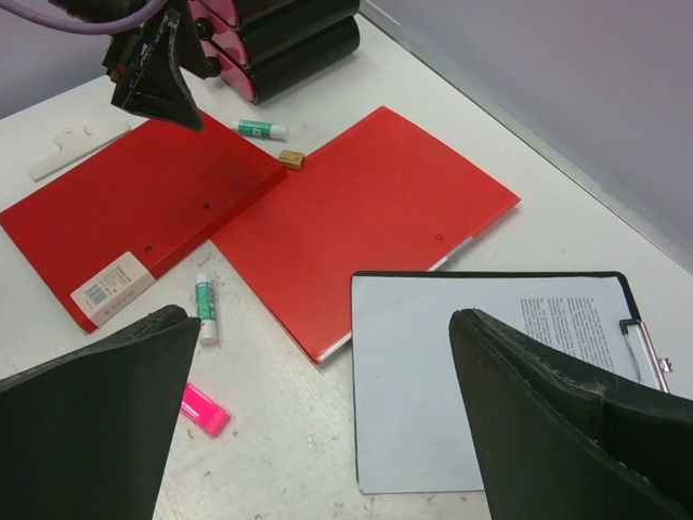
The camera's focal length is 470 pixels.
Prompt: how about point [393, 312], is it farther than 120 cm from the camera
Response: no

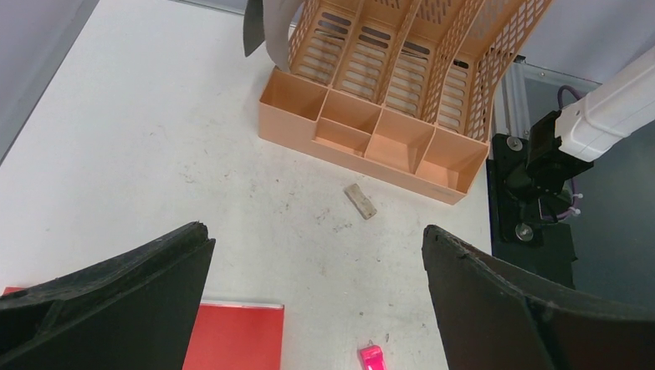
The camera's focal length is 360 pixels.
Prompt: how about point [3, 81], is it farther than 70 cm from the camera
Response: no

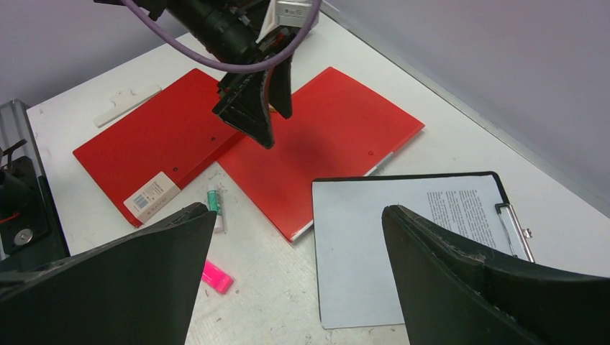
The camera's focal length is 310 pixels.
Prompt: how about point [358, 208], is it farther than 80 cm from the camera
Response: no

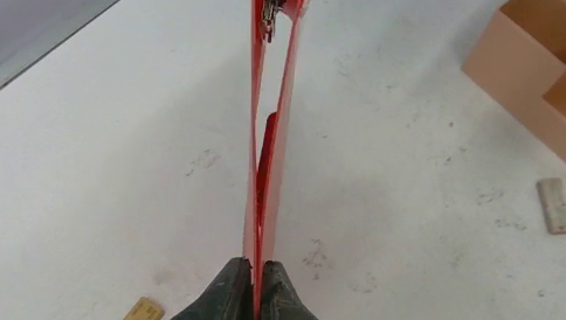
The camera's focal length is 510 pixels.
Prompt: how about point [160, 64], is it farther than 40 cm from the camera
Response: yes

